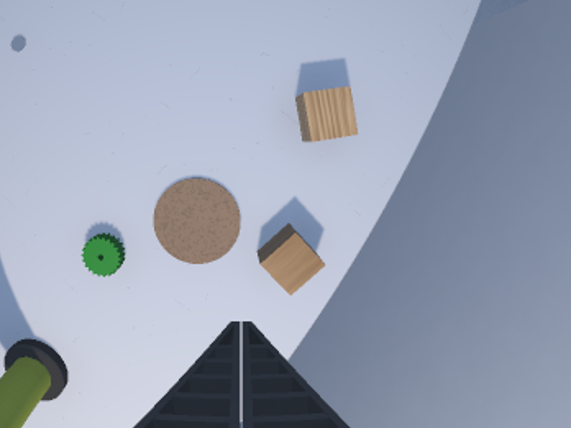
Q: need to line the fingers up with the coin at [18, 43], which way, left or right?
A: left
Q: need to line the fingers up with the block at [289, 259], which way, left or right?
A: right
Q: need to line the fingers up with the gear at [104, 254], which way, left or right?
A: left
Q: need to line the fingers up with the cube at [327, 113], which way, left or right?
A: right
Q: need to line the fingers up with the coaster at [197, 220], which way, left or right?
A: left
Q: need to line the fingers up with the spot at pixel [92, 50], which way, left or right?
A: left
